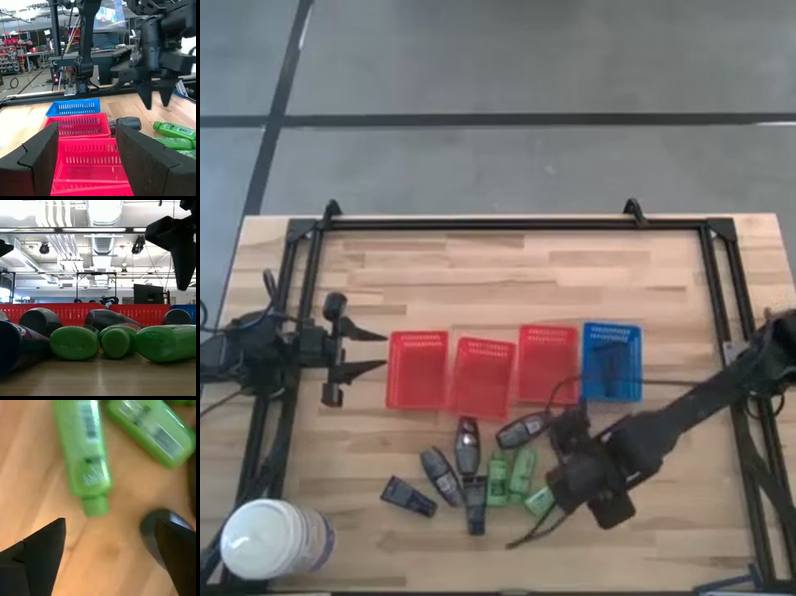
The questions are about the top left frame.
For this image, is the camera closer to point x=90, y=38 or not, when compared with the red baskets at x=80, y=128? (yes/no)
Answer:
No.
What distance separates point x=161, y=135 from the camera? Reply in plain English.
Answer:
The camera is separated from point x=161, y=135 by 51.4 cm.
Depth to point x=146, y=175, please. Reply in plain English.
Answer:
Looking through the camera, point x=146, y=175 is about 7.5 cm away.
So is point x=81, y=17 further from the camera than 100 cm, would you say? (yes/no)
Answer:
No.
